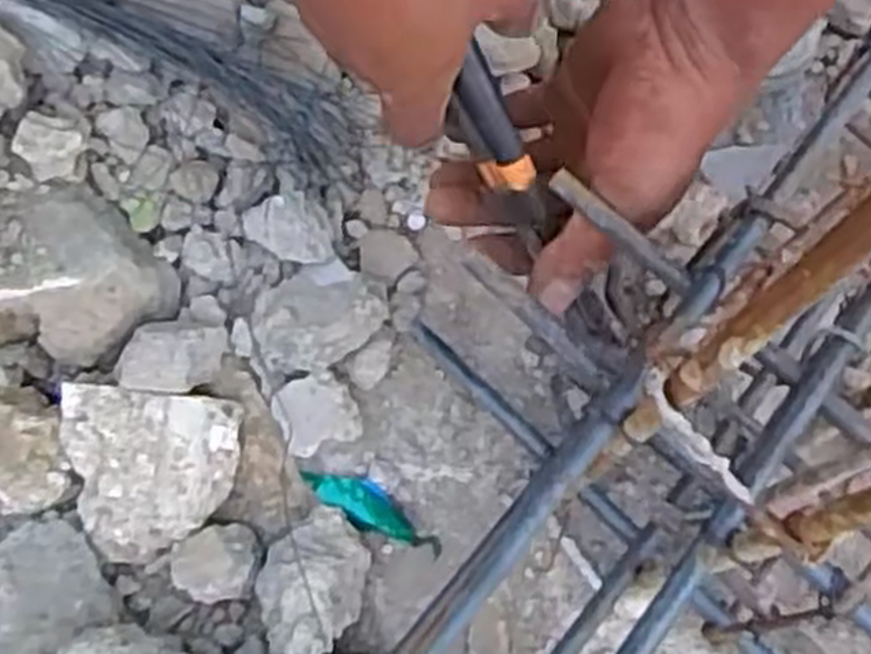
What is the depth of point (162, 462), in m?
0.480
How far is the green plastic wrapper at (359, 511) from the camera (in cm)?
49.5
